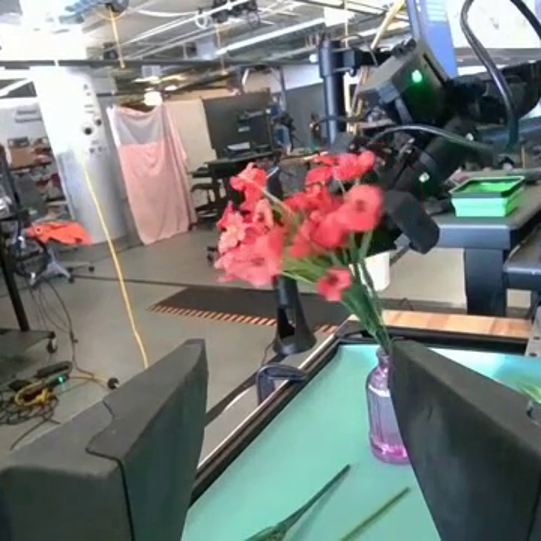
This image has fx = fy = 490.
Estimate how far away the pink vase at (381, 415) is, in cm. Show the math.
Real size ≈ 10.7 cm
Endpoints: (373, 370), (391, 463)
Size in pixels = √((391 - 373)² + (463 - 370)²) = 95 px
Distance = focal length × real size / size in pixels = 490 × 10.7 / 95 = 55.2 cm
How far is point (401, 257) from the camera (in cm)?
366.6
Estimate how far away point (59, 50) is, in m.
5.38
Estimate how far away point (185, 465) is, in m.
0.09
